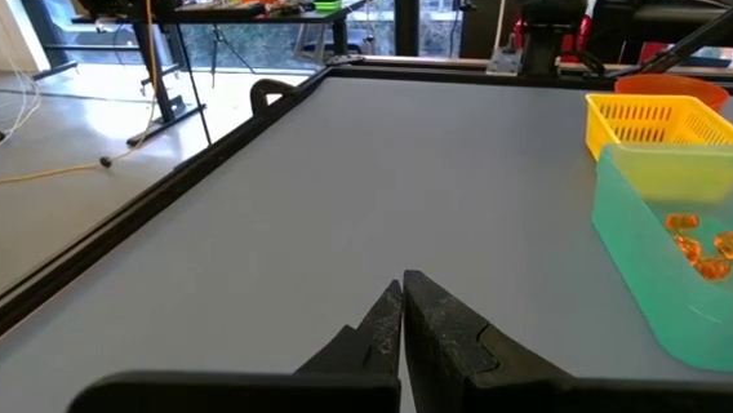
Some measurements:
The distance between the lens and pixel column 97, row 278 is 34 centimeters.
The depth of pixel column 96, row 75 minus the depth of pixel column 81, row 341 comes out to 368 centimeters.
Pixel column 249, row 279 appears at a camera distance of 33 centimeters.
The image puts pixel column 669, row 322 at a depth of 25 centimeters.
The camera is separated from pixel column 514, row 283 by 32 centimeters.
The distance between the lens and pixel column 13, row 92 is 377 centimeters.
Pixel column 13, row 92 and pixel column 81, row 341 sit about 478 centimeters from each other.
